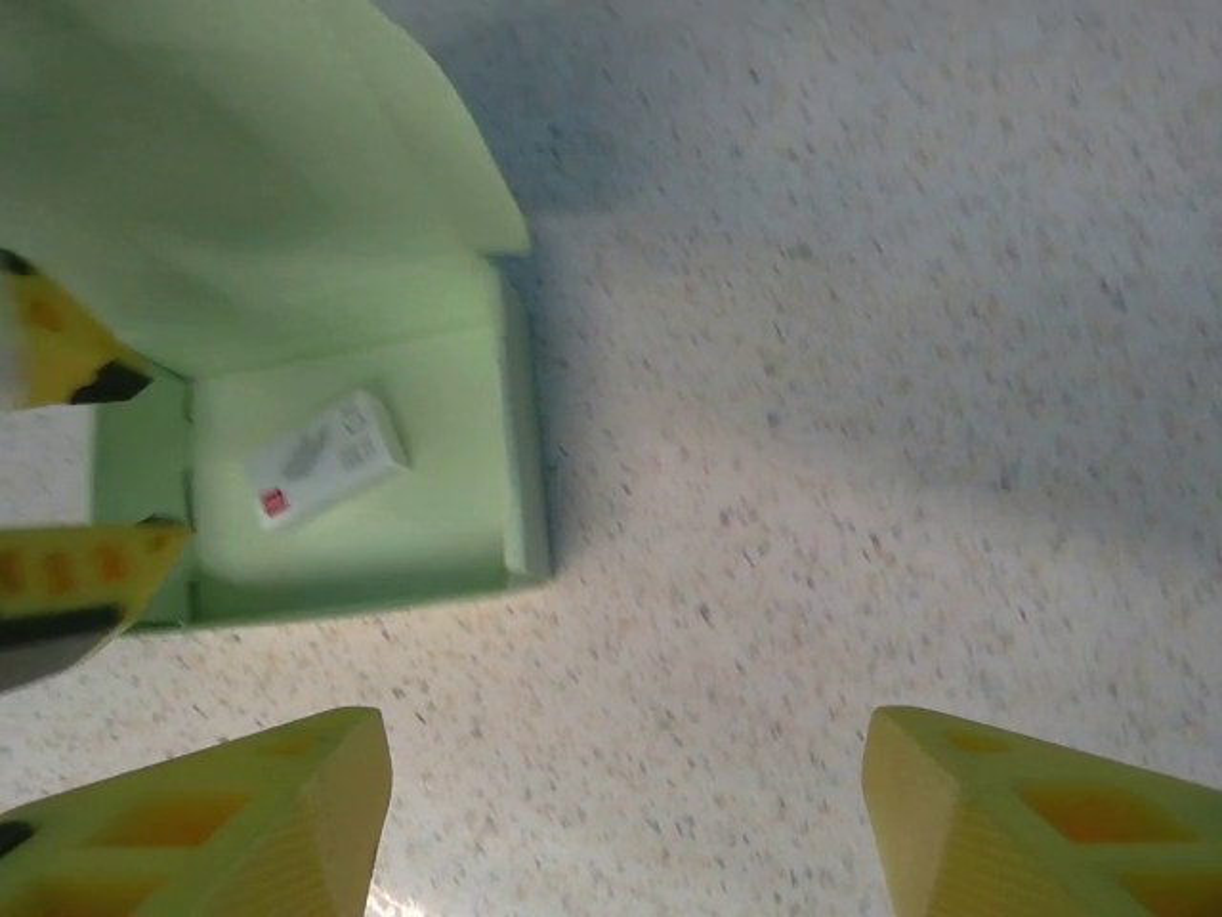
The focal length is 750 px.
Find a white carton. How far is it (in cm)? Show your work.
Pixel: (325, 459)
Edge pixels: (256, 497), (392, 422)
Size in pixels = sqrt((392 - 256)^2 + (497 - 422)^2) = 155 px
Physical size ≈ 5.5 cm
Depth = focal length * physical size / size in pixels = 750 * 5.5 / 155 = 26.6 cm
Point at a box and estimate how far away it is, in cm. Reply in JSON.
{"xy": [354, 545], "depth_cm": 27.5}
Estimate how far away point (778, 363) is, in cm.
25.5
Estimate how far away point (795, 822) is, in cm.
22.6
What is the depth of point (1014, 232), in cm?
24.7
